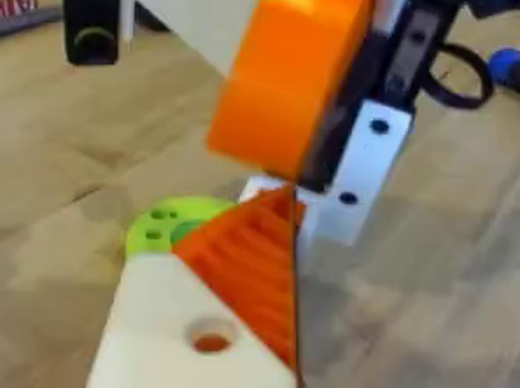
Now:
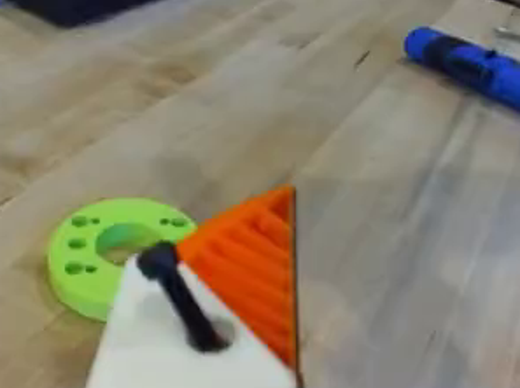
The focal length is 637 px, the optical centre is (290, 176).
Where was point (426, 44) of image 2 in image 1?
[510, 65]
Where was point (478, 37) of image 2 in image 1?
out of view
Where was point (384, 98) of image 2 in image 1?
[463, 117]
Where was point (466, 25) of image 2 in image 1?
out of view
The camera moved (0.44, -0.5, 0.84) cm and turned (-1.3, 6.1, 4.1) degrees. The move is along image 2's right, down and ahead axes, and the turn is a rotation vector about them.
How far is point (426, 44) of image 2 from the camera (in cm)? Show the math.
Same point in image 1: (510, 65)
Lens distortion: small
With the camera's turn undone = (510, 65) rotated by (1.3, -6.1, -4.1) degrees = (429, 41)
Parallax in x = 429 - 426 = 3 px, too small to triangulate
Estimated depth ~ 66.8 cm
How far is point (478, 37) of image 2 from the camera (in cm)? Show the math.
Same point in image 1: out of view, so can't triangulate
Estimated depth ~ 78.4 cm
